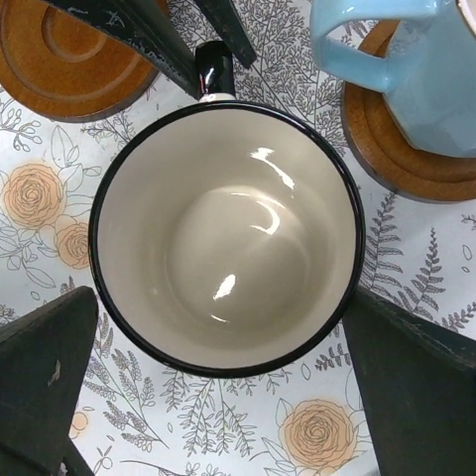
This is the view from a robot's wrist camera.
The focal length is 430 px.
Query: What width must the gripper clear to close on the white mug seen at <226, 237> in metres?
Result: about 0.087m
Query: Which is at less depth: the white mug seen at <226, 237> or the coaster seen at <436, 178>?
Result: the white mug
